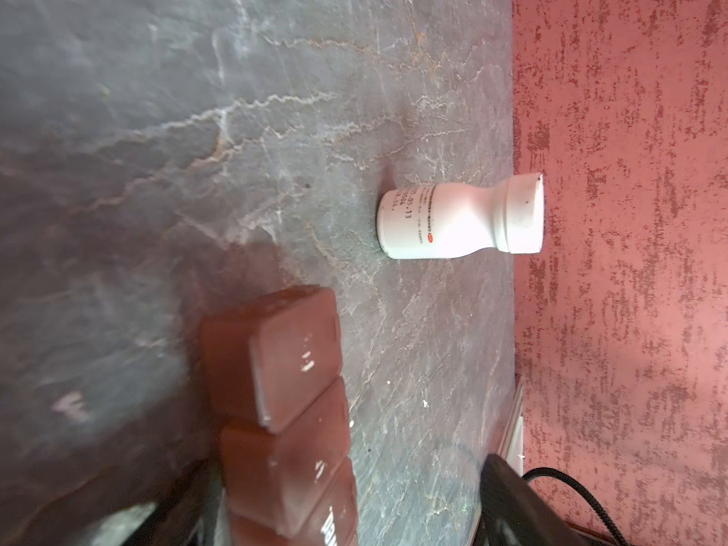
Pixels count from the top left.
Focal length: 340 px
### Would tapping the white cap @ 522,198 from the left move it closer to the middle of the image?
no

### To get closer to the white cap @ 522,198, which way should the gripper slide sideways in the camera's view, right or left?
right

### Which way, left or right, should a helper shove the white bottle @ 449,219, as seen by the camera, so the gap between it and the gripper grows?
right

